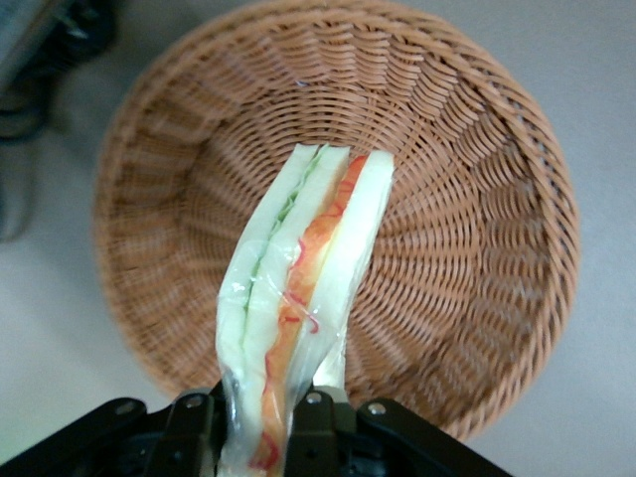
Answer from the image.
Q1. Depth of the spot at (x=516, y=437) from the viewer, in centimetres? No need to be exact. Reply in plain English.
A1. The camera sees the spot at (x=516, y=437) at a depth of 30 cm.

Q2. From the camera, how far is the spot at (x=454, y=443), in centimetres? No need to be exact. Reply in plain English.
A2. The depth of the spot at (x=454, y=443) is 9 cm.

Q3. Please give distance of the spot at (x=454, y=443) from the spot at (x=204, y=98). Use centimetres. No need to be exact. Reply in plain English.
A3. The vector from the spot at (x=454, y=443) to the spot at (x=204, y=98) has a length of 23 cm.

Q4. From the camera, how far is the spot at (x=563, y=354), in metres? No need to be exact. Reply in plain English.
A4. The estimated depth of the spot at (x=563, y=354) from the camera is 0.27 m.

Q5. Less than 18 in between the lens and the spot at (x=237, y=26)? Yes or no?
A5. Yes.

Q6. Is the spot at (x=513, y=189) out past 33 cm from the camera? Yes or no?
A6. No.

